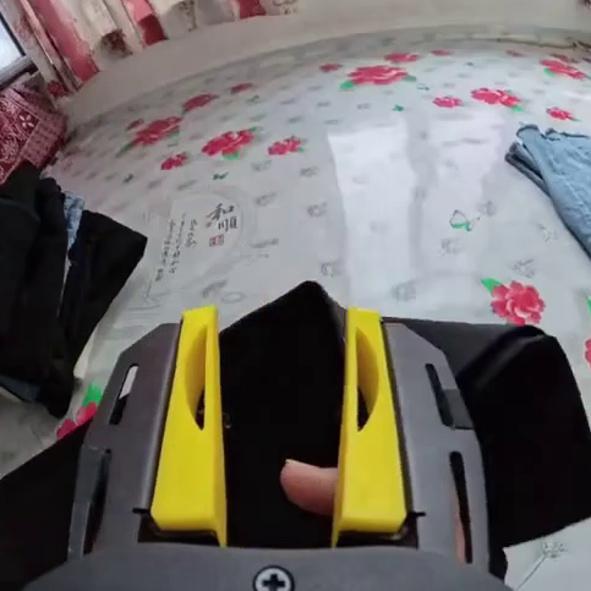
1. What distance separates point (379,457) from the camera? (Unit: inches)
2.7 in
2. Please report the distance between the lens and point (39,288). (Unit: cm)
39.3 cm
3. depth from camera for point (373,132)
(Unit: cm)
71.9 cm
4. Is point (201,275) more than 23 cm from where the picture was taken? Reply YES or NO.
YES
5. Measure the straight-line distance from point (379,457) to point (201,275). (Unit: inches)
20.5 in
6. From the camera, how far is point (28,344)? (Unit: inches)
14.6 in
